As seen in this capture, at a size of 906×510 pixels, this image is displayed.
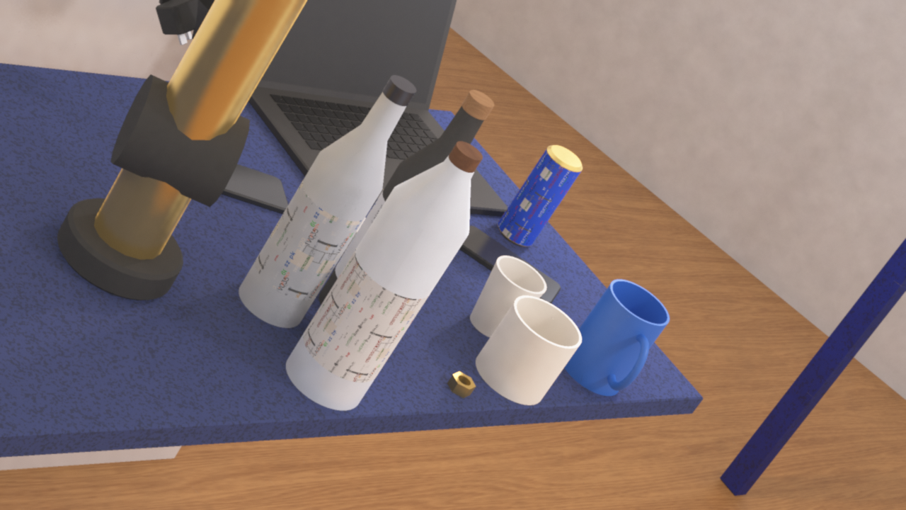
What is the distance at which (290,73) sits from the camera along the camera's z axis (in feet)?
8.470

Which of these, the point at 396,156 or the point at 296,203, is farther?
the point at 396,156

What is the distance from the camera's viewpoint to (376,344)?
2.032 meters

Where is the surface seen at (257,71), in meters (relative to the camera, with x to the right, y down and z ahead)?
(-0.189, -0.177, 1.935)

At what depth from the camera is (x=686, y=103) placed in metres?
5.123

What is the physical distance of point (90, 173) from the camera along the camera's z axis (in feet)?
7.197

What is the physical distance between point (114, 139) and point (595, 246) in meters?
2.588

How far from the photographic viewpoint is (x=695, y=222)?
517.5cm

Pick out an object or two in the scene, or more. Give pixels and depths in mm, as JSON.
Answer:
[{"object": "bottle", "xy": [323, 215], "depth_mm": 2074}, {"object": "nut", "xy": [461, 384], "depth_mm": 2217}]

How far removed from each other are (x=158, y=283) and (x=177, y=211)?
7.8 cm

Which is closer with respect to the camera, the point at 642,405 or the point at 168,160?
the point at 168,160

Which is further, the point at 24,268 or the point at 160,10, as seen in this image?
the point at 160,10

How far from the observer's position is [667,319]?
2.379 metres

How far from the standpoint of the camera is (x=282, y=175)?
2.423m

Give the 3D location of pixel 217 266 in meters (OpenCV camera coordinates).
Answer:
(-0.256, 0.013, 2.177)

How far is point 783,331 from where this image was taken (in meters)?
4.939

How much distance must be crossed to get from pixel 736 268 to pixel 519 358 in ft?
9.592

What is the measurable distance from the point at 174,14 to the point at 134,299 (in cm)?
43.7
